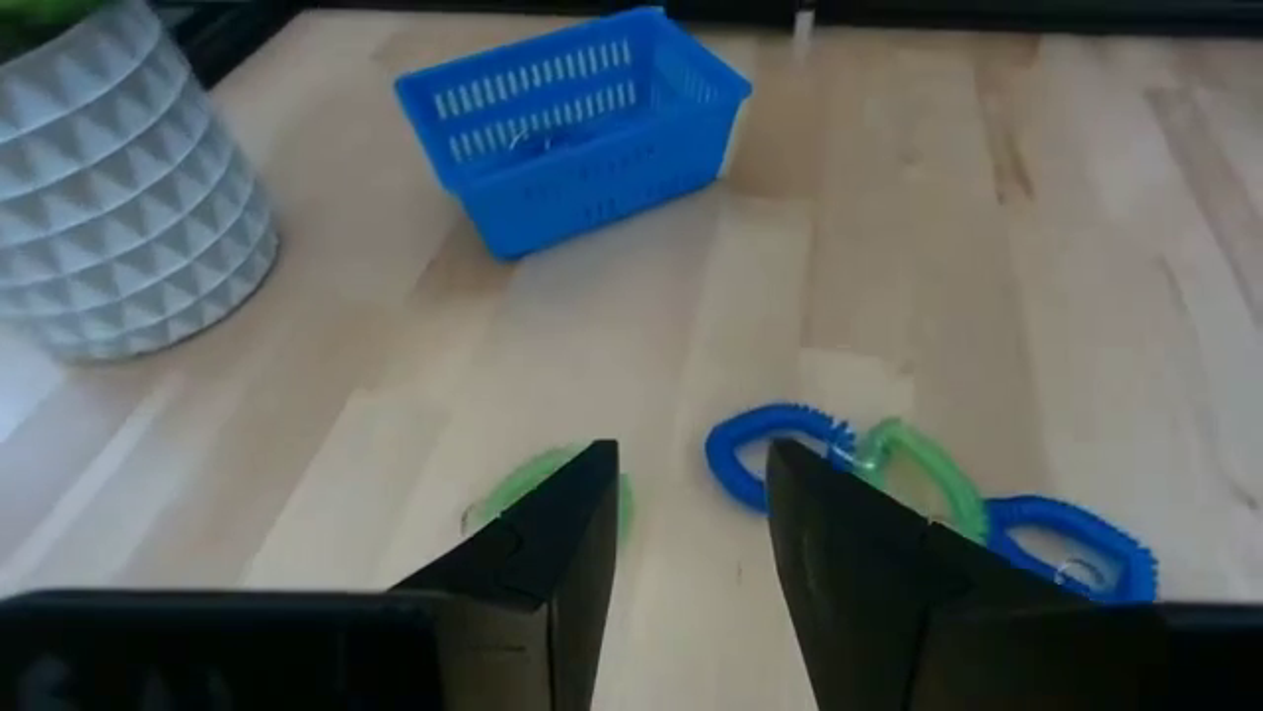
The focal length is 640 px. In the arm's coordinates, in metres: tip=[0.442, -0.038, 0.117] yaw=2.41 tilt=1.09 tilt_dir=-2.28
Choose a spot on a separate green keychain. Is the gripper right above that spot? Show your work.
Separate green keychain: pixel (892, 437)
Spot straight below the gripper: (688, 681)
Offset right in the image: about 0.080 m
Offset up in the image: about 0.080 m
Image right, in the arm's axes = (cos(yaw), sin(yaw)) = (cos(2.41), sin(2.41)) = (-0.744, 0.668)
Image up, in the arm's axes = (-sin(yaw), cos(yaw)) = (-0.668, -0.744)
Move = offset right * image right + offset up * image up = 0.080 * (-0.744, 0.668) + 0.080 * (-0.668, -0.744) = (-0.113, -0.006) m
New position = tip + move = (0.442, -0.038) + (-0.113, -0.006) = (0.329, -0.044) m
Distance to move = sqrt((-0.113)^2 + (-0.006)^2) = 0.113 m
Lined up (within 0.02 m)? 0.113 >= 0.02, so no
